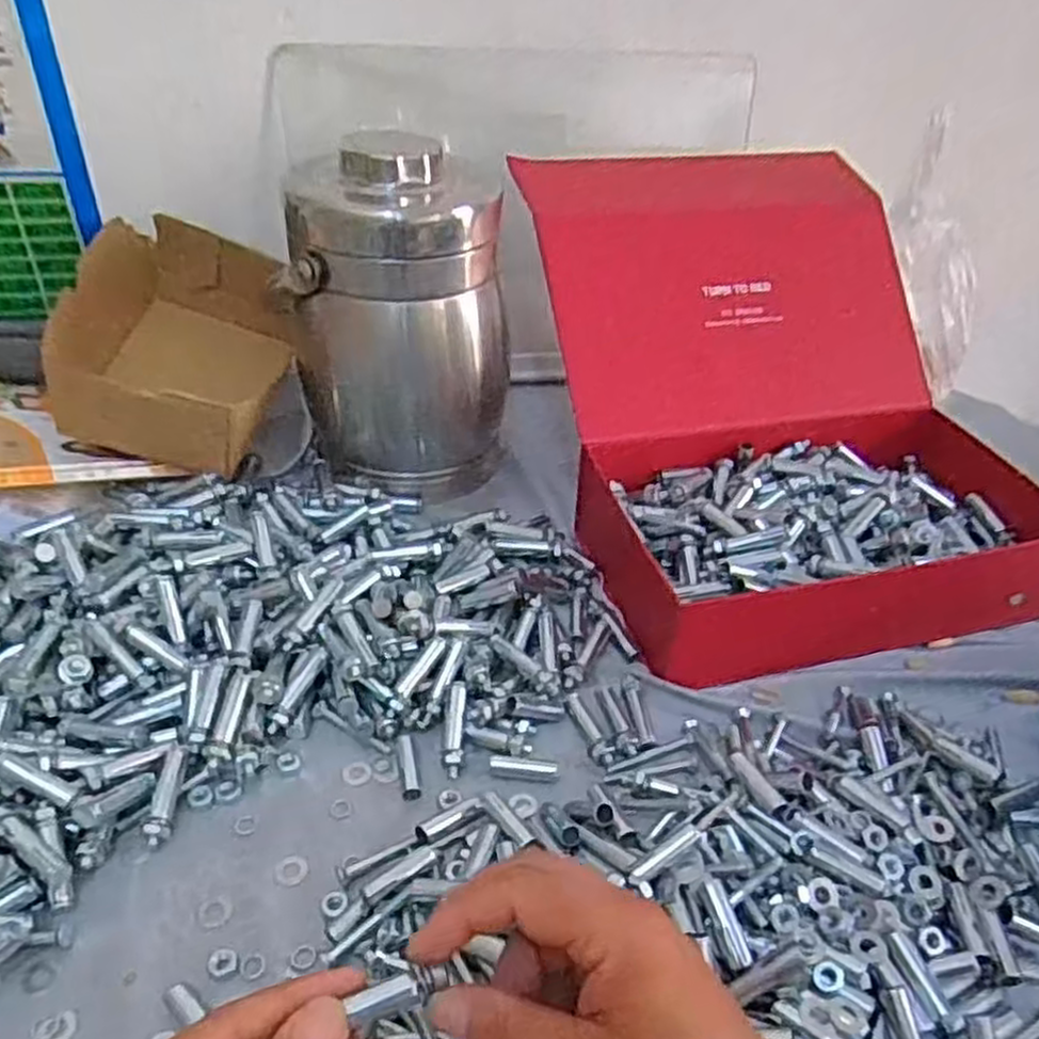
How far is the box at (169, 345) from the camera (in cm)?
64.3
